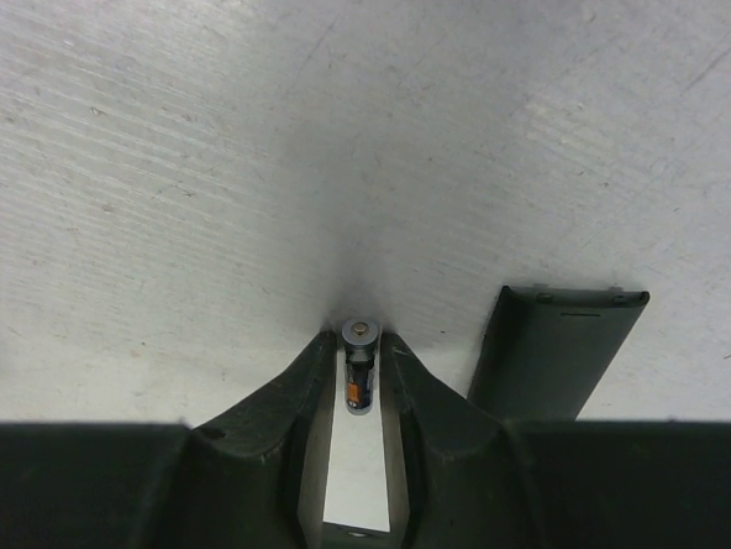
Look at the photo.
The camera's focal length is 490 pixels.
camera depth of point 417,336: 14.6 cm
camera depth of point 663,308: 13.5 cm
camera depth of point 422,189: 10.6 cm
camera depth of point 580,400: 15.7 cm
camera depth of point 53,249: 12.0 cm
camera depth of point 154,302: 13.5 cm
